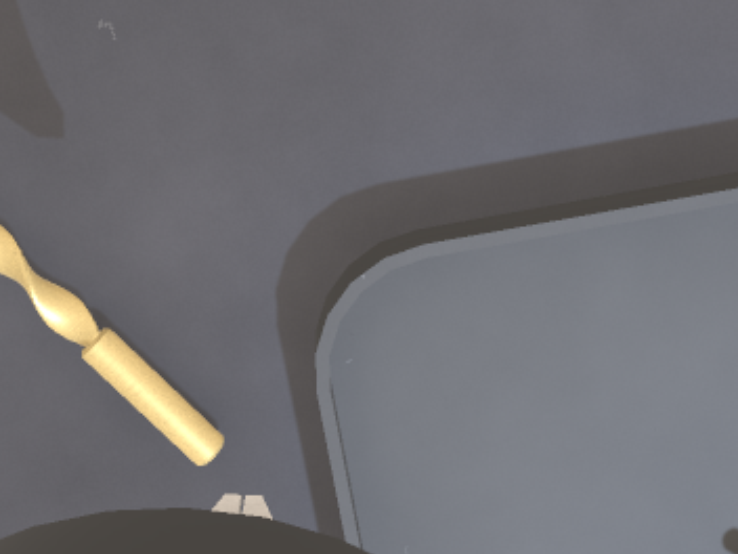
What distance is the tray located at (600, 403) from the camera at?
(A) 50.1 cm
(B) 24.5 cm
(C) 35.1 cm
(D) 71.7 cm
B
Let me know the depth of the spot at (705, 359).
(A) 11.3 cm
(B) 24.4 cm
B
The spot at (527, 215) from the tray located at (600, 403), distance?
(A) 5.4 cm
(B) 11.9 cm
A
